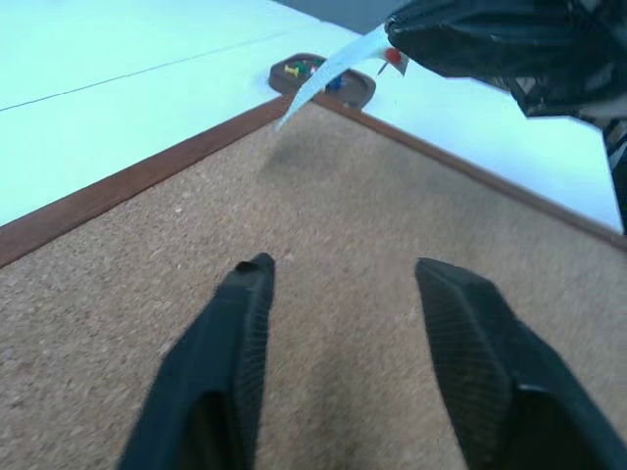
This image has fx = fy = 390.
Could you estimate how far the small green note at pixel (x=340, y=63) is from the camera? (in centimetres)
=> 16.8 centimetres
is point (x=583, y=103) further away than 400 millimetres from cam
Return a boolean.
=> false
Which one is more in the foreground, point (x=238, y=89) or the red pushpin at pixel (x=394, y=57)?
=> the red pushpin at pixel (x=394, y=57)
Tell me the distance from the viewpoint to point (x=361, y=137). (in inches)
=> 11.1 inches
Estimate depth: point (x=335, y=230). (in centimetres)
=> 20.0 centimetres
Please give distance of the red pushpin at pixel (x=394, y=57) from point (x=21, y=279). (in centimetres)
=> 16.2 centimetres
